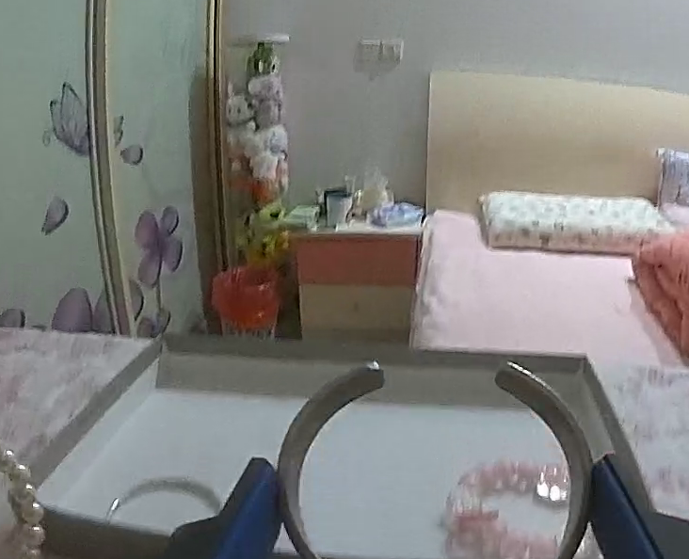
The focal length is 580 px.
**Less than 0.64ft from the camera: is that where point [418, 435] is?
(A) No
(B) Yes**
A

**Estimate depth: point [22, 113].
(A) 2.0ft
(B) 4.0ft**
B

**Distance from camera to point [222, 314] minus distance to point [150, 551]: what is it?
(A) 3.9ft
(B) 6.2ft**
B

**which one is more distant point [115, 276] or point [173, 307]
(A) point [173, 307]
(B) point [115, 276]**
A

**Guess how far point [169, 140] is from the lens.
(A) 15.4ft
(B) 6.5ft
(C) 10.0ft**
B

